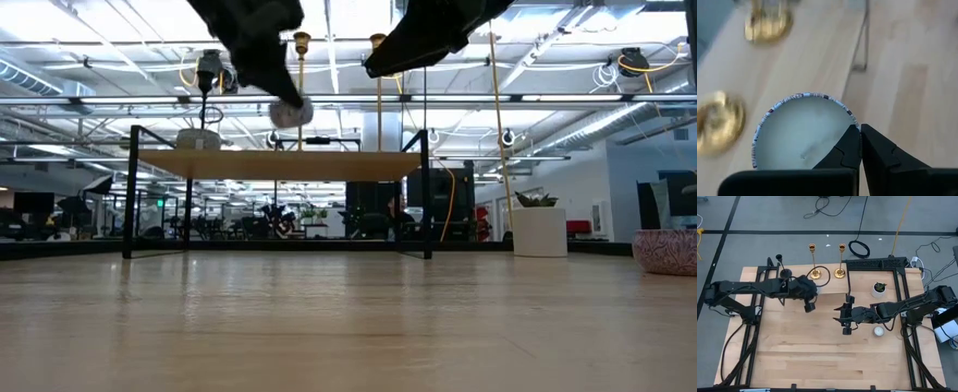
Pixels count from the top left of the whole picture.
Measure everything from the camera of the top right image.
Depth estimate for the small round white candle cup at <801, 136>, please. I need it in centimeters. 11.4 cm or so.
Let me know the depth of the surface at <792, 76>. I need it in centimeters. About 20.3 cm.
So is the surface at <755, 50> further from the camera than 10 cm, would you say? Yes
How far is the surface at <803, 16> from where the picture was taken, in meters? 0.240 m, roughly.
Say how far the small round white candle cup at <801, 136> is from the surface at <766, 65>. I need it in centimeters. It's about 13.3 cm.
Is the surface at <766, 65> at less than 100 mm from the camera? No
